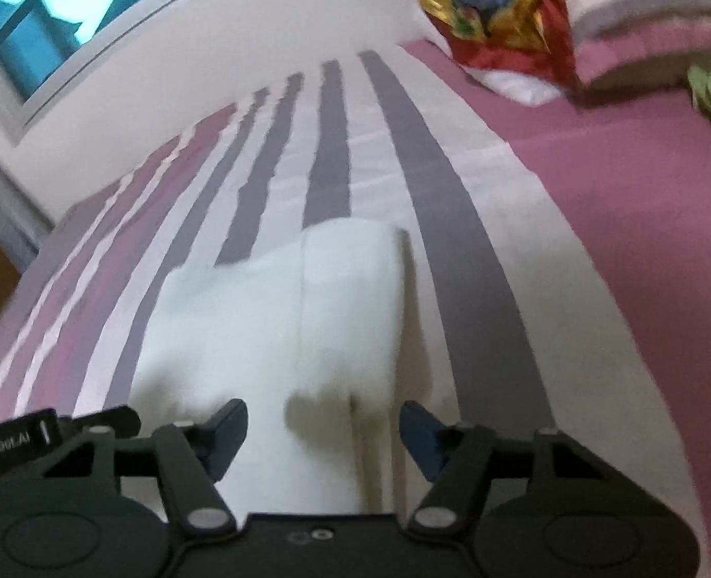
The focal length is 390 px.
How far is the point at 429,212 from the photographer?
30.6 centimetres

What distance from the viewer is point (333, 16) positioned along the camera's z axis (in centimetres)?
85.7

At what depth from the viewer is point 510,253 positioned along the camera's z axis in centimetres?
24.7

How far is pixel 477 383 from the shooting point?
19.4cm

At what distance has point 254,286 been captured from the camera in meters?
0.31

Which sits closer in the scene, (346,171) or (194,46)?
(346,171)

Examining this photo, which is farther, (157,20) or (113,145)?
(113,145)

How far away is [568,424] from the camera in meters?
0.16

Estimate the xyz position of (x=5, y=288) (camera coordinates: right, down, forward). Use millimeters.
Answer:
(-1575, -41, 1200)

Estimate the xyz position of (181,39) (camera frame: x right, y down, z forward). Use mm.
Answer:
(-481, -736, 856)

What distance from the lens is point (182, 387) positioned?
0.843 ft

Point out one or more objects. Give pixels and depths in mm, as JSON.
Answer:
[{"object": "white garment", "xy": [282, 317], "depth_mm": 270}]

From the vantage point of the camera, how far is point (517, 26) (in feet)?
1.09

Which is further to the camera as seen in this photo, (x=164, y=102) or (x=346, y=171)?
(x=164, y=102)

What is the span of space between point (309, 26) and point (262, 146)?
55.8 cm

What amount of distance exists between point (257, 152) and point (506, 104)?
1.260 ft

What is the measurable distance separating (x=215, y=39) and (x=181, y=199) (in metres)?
0.64

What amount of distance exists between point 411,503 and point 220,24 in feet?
3.82
